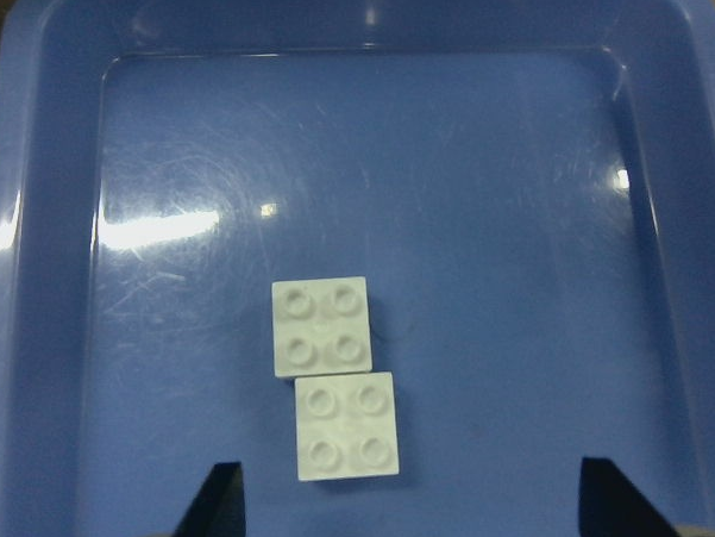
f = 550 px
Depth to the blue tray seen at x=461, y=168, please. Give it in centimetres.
Roughly 21.8 cm

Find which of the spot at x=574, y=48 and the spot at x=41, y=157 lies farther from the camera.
The spot at x=574, y=48

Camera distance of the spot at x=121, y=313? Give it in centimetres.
Roughly 20.0 cm

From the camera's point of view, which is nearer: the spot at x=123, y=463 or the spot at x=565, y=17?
The spot at x=123, y=463

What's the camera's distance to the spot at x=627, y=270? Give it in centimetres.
Roughly 21.0 cm

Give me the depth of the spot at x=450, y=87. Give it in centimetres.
Roughly 22.6 cm

